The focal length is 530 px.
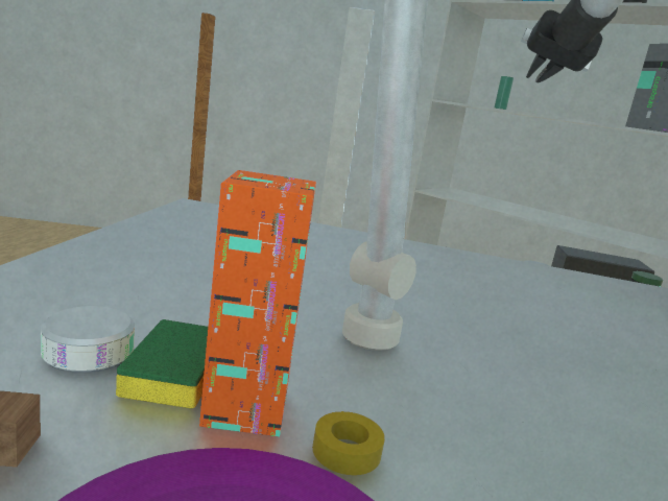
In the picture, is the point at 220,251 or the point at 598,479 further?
the point at 598,479

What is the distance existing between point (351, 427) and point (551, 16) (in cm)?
57.0

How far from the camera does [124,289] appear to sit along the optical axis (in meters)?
0.704

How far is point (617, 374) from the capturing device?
26.74 inches

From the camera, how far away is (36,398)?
40.0 centimetres

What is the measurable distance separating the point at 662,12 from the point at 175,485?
1.198 metres

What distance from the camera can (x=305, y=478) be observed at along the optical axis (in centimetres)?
39.0

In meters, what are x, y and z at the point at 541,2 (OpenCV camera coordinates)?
(0.443, -0.530, 1.142)

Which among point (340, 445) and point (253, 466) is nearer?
point (253, 466)

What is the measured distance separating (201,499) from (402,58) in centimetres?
42.9

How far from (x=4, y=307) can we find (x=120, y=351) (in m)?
0.191

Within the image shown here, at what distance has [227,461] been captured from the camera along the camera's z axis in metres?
0.394

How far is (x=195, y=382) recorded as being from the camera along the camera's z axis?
468mm

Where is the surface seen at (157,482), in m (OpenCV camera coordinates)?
(-0.122, 0.160, 0.368)

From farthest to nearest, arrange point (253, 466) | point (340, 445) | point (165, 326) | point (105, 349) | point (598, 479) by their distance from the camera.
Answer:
1. point (165, 326)
2. point (105, 349)
3. point (598, 479)
4. point (340, 445)
5. point (253, 466)

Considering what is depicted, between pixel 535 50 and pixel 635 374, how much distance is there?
0.440 m

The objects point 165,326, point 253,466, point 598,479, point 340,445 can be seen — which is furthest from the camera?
point 165,326

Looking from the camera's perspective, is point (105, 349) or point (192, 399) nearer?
point (192, 399)

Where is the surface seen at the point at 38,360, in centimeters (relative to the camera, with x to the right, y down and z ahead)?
(-28.5, 10.6, 51.4)

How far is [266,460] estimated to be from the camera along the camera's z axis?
400 millimetres

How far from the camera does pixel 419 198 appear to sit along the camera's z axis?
142.2 centimetres

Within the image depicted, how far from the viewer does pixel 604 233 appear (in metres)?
1.193

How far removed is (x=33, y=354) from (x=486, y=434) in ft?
1.460
